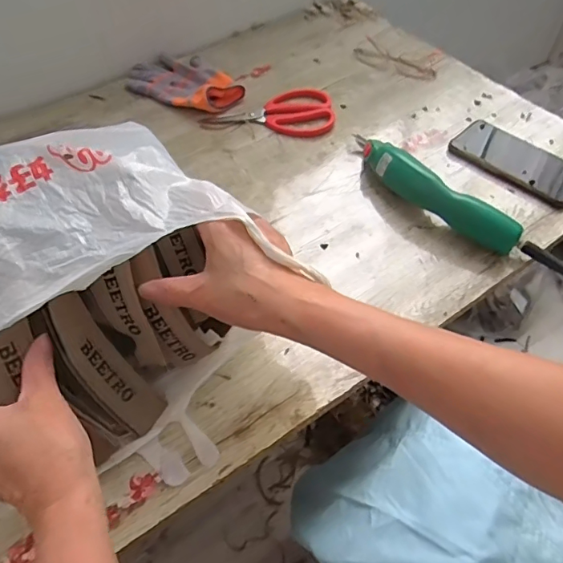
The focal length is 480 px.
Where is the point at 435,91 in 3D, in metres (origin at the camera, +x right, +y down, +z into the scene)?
(0.236, -0.292, 0.740)

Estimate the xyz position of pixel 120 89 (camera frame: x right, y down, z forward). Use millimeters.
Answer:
(-248, -296, 745)

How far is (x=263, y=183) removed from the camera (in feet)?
2.025

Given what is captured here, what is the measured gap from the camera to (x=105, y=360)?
390 mm

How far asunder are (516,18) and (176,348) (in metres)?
1.759

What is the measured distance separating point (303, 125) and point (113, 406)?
1.526 feet

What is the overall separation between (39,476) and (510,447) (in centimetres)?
27.3

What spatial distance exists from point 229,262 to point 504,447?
7.79 inches

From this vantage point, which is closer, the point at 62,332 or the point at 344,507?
the point at 62,332

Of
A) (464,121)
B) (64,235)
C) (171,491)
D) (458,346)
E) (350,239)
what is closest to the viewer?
(458,346)

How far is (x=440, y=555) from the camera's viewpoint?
0.363 metres

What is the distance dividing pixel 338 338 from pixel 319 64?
0.633 meters

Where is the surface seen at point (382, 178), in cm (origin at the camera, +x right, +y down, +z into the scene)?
(12.3, -12.5, 58.8)

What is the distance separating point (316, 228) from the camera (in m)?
0.568

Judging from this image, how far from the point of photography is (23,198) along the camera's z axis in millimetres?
357

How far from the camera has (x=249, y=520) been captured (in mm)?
872

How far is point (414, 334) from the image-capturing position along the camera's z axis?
0.950 ft

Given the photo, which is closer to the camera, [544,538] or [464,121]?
[544,538]

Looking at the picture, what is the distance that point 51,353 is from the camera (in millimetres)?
352

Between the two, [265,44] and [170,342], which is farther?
[265,44]

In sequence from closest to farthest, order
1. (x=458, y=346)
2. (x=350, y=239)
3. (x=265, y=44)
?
(x=458, y=346), (x=350, y=239), (x=265, y=44)

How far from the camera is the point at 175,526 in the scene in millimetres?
883

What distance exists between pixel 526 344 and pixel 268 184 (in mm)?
799
